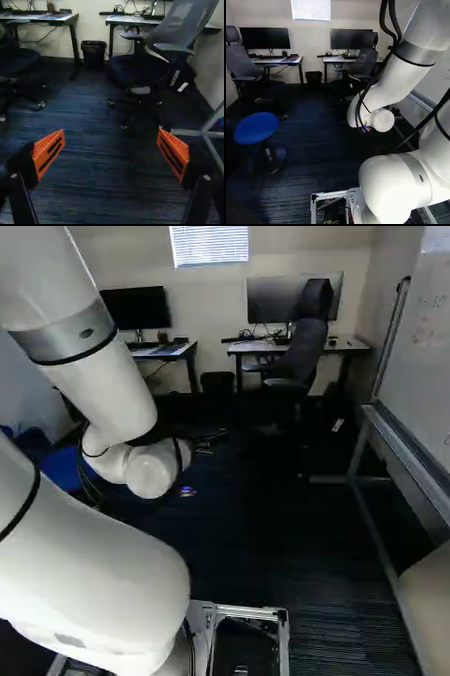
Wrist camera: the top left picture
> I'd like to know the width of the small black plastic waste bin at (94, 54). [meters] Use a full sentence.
Edge to edge, the small black plastic waste bin at (94, 54) spans 0.320 meters.
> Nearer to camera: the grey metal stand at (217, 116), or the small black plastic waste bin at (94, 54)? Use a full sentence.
For the grey metal stand at (217, 116) versus the small black plastic waste bin at (94, 54), closer to the camera is the grey metal stand.
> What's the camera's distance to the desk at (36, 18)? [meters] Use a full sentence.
The distance from the camera to the desk at (36, 18) is 1.303 meters.
